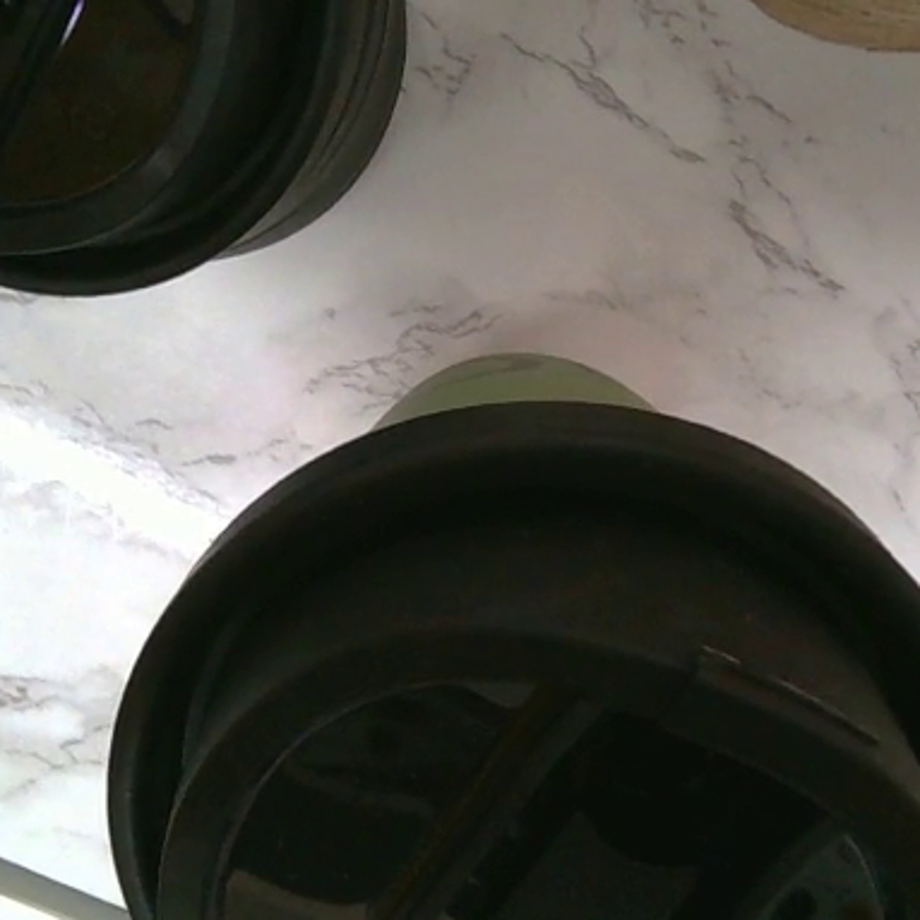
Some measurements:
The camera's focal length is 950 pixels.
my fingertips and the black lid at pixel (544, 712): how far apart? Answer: About 2.2 centimetres from the black lid at pixel (544, 712).
